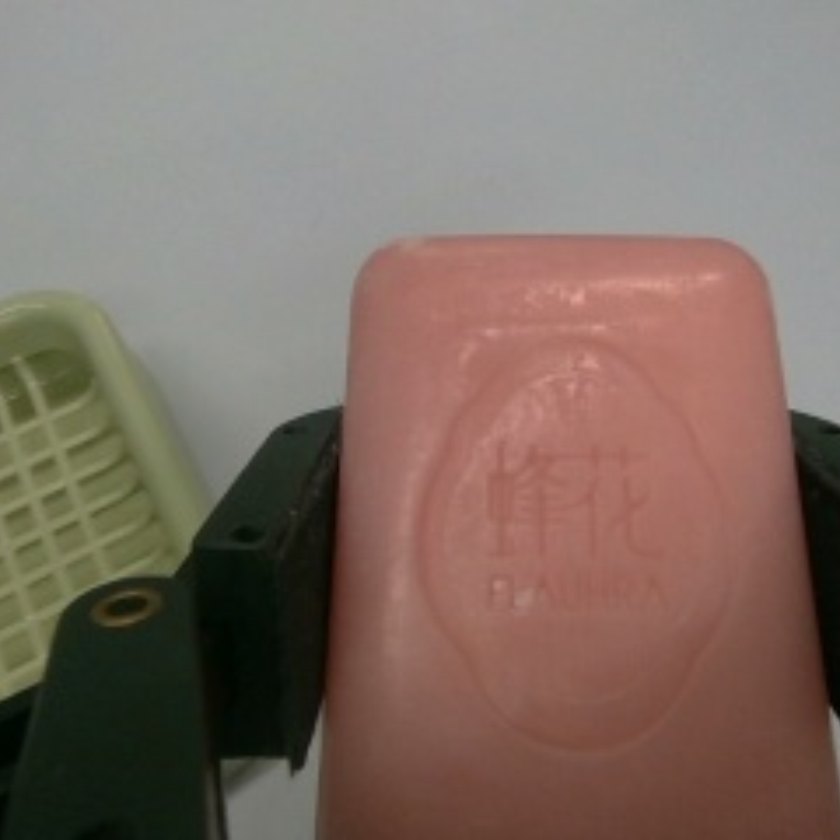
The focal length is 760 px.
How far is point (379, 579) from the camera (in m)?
0.08
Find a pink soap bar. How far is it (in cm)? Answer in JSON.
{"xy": [579, 666], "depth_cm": 7.4}
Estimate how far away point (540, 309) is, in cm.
8.5
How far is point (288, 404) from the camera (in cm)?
21.1
